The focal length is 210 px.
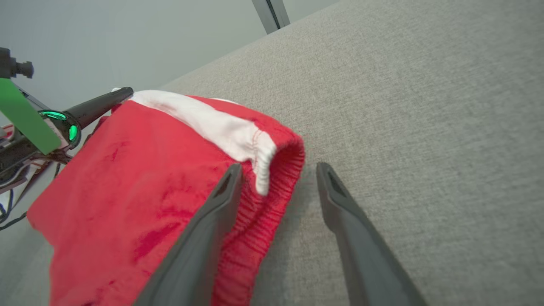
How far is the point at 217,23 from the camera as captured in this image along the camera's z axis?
0.624m

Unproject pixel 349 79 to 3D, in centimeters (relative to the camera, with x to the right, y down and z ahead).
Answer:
(5.7, -5.3, 15.3)

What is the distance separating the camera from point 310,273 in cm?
9.3

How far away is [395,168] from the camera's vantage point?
10.3 centimetres

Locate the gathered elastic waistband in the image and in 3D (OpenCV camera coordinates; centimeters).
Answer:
(272, 191), at (0.1, 2.0, 11.0)

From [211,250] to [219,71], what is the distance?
0.255m

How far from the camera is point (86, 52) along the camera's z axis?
679 millimetres

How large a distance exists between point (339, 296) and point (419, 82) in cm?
12.7

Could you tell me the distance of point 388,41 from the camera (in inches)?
6.39

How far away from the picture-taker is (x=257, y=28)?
638 millimetres

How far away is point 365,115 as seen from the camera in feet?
0.420

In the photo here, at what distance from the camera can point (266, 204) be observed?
10.8 cm

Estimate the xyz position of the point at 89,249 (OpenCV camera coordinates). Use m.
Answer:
(-0.115, 0.061, 0.128)

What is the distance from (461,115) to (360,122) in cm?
4.9

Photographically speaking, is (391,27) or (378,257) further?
(391,27)

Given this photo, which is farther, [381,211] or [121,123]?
[121,123]

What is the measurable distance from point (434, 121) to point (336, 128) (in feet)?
0.165

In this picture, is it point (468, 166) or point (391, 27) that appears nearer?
point (468, 166)
